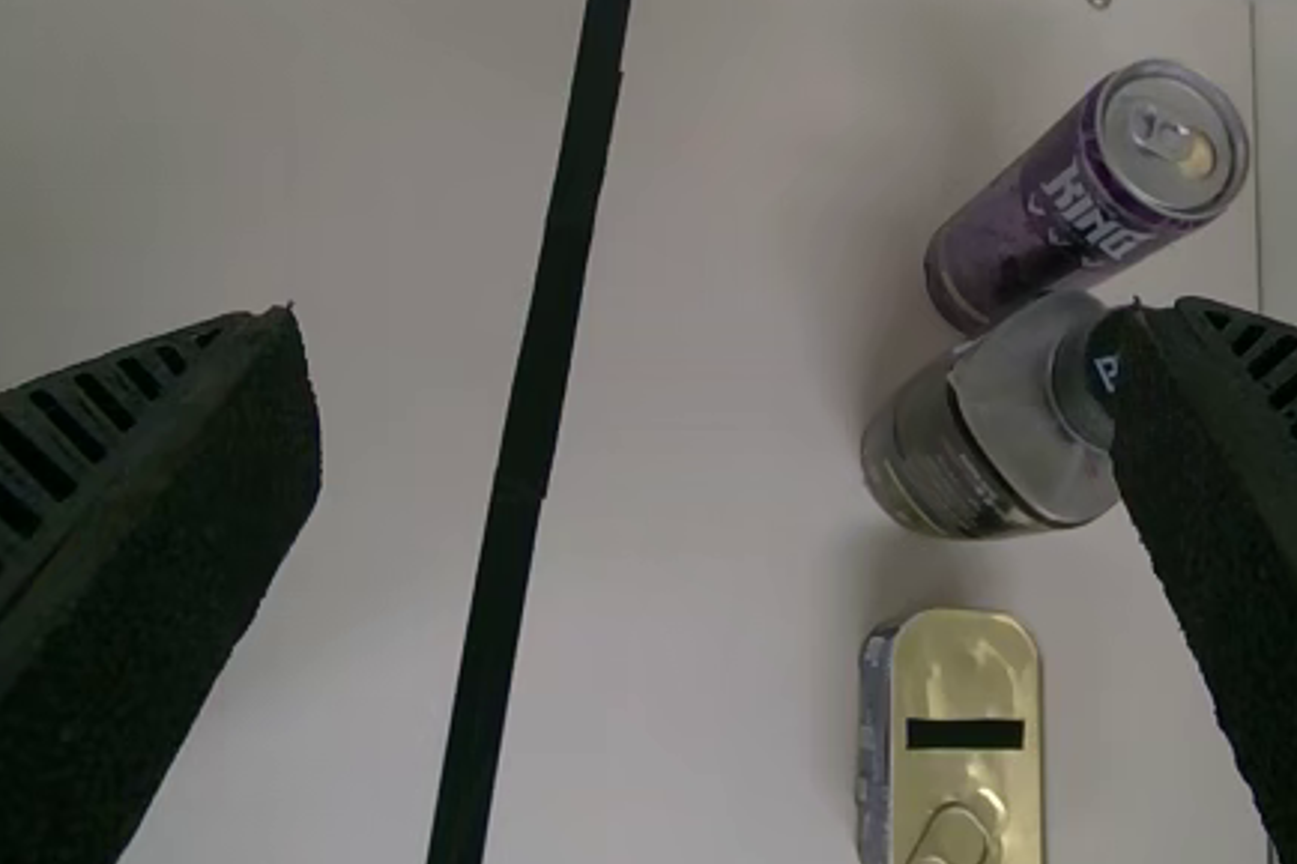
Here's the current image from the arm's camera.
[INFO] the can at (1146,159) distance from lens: 36 centimeters.
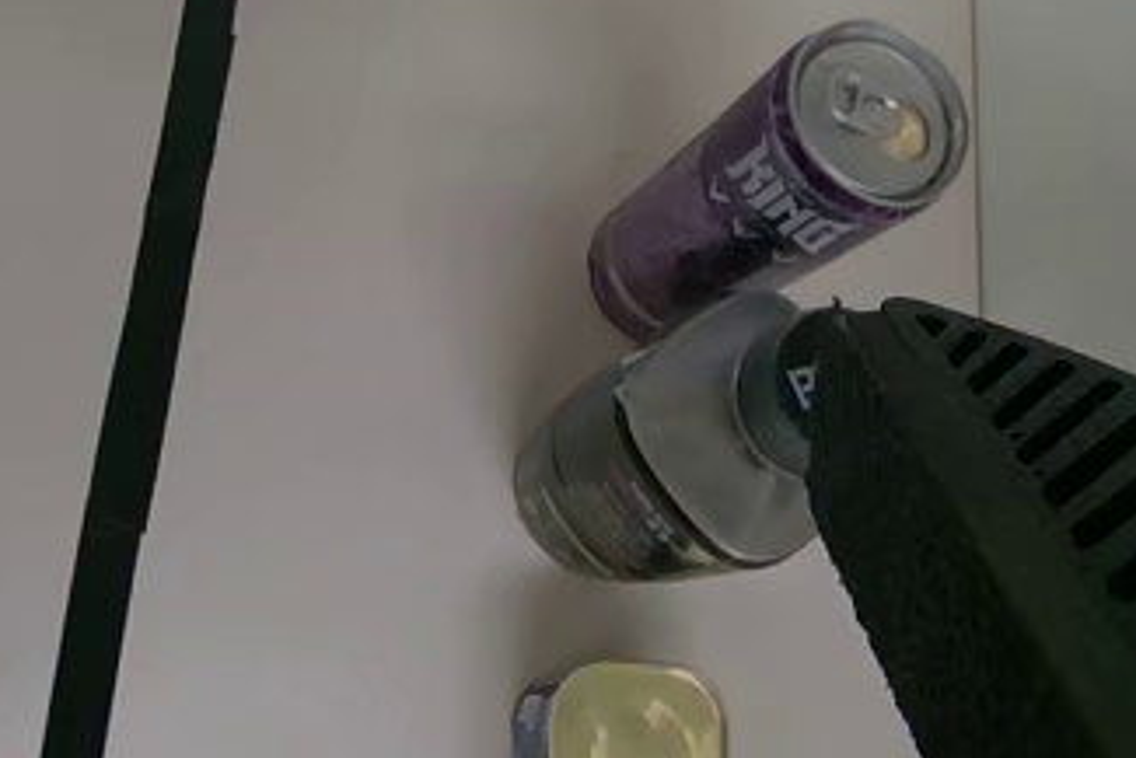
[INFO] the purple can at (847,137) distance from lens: 36 centimeters.
